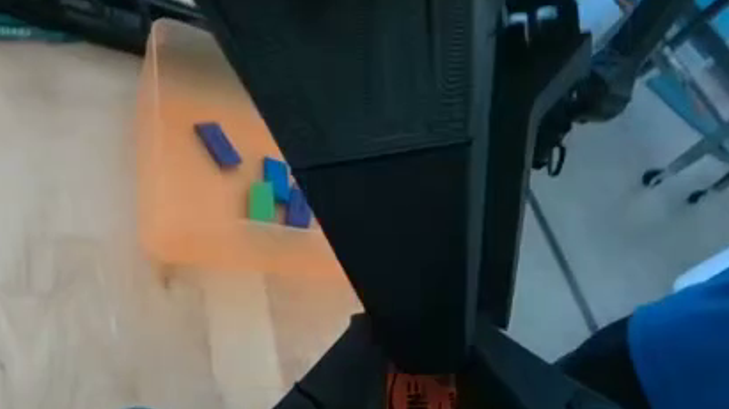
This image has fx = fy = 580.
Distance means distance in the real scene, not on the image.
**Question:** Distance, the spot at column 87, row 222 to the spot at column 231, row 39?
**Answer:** 33.3 cm

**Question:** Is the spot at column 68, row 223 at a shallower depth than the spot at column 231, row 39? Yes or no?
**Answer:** no

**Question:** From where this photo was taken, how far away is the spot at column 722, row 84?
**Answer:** 344.2 cm

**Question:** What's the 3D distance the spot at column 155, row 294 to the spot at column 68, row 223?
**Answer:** 7.1 cm

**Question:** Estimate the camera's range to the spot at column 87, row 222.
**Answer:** 37.6 cm

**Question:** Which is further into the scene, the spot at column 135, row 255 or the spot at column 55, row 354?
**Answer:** the spot at column 135, row 255

